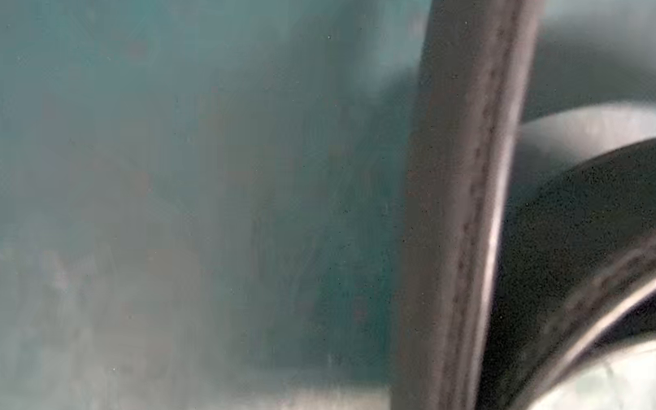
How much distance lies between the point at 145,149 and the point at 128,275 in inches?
0.98

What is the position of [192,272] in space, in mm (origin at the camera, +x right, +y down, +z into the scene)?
(-27, 13, 117)

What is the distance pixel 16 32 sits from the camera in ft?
0.357

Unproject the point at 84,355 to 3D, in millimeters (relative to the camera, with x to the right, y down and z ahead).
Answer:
(-50, 29, 124)

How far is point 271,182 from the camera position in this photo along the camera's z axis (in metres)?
0.111

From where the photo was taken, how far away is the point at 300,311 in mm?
117

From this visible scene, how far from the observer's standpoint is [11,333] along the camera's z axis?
0.406ft

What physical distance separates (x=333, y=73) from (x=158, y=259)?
5.0cm

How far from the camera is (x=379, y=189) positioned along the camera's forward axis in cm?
11.0

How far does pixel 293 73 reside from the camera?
106 millimetres

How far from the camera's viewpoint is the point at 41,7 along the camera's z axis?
107 millimetres

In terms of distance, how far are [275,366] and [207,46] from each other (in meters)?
0.063

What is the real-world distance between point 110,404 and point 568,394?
9.9 centimetres

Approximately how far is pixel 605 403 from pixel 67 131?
12.4 centimetres

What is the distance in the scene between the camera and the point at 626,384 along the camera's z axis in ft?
0.375

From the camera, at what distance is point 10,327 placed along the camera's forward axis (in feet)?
0.405

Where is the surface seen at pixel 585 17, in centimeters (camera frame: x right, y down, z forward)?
(5.0, -3.4, 9.8)
